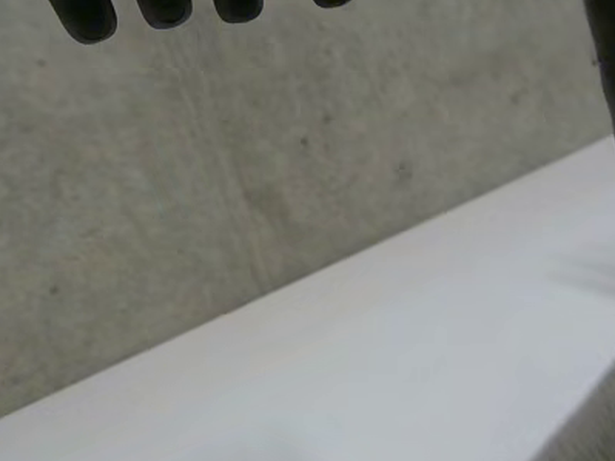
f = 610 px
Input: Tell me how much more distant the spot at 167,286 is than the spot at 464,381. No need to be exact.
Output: 25 cm.
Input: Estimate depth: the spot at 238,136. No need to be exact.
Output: 69 cm.
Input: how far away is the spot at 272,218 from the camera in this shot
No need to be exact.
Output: 71 cm.
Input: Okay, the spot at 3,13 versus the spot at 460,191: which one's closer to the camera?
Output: The spot at 3,13.
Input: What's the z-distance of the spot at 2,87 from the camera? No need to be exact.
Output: 60 cm.
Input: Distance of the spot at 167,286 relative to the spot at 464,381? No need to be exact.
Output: 37 cm.
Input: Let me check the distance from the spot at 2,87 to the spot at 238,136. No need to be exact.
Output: 24 cm.
